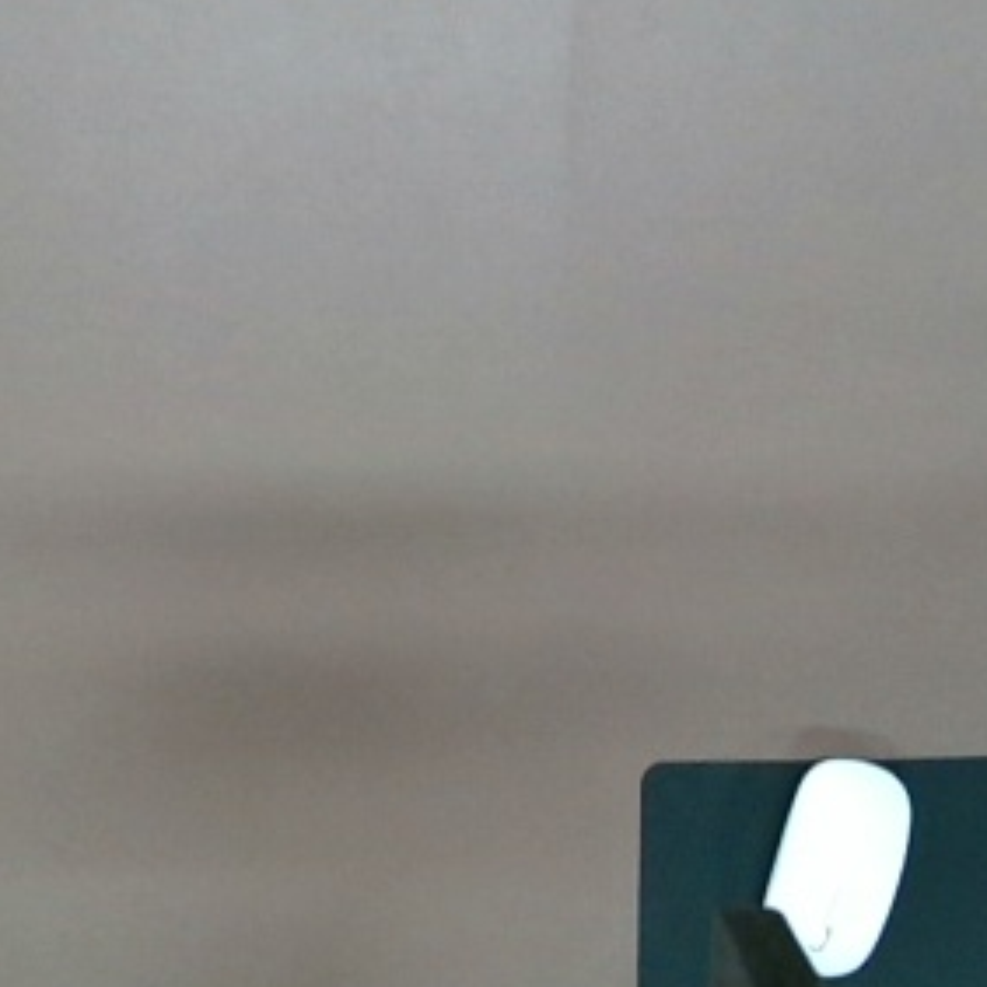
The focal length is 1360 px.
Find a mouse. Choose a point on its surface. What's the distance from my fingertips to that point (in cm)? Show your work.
Where the fingertips would meet: at (314, 937), depth ≈ 16.4 cm
Mouse: at (845, 848), depth ≈ 64.8 cm
Ahead = object depth - fingertip depth = 64.8 - 16.4 = 48.4 cm
Right of the fingertips ≈ 22.4 cm
Down from the fingertips ≈ 14.1 cm
Distance = √(ahead² + right² + down²) = √(48.4² + 22.4² + 14.1²) = 55.2 cm
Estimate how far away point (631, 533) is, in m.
0.638
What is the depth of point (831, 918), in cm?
65.3
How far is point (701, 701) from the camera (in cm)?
65.3
